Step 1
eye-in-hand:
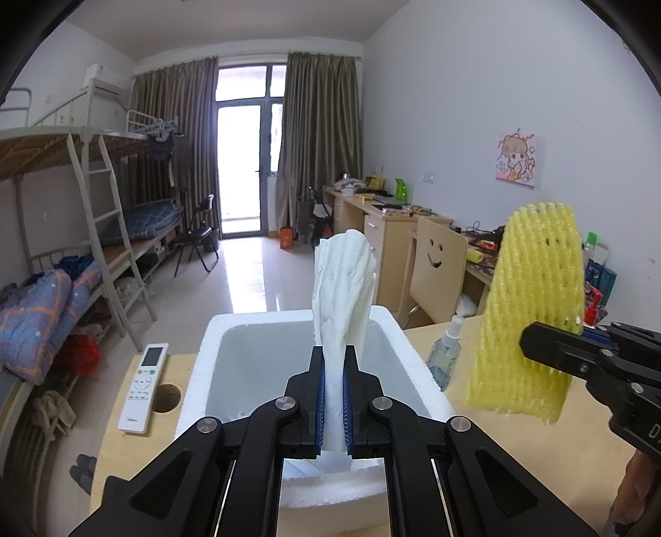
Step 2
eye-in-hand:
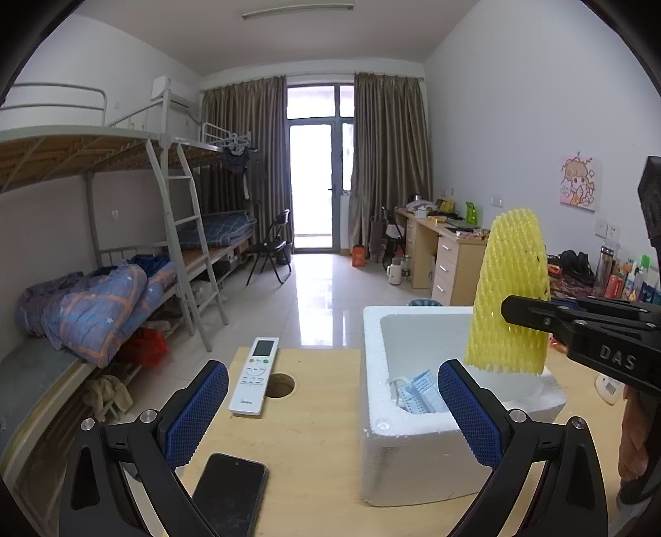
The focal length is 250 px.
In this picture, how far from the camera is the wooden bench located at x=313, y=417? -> 13.0in.
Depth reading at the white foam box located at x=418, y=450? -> 5.5in.
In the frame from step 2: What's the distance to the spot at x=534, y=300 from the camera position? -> 4.8in.
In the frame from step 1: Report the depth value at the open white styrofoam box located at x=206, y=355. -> 7.0in.
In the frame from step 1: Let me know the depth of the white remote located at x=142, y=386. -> 11.2in.
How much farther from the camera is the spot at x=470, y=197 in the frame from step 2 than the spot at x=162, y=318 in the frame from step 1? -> 22.3in.
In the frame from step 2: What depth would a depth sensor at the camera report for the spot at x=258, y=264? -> 129.7in.
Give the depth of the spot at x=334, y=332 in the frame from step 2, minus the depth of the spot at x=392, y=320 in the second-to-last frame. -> 64.3in.
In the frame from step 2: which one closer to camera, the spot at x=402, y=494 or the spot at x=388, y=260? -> The spot at x=402, y=494.
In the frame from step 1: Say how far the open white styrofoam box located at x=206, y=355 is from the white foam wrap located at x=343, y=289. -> 5.0in.
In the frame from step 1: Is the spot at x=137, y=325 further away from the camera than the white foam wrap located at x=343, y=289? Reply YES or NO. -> YES.
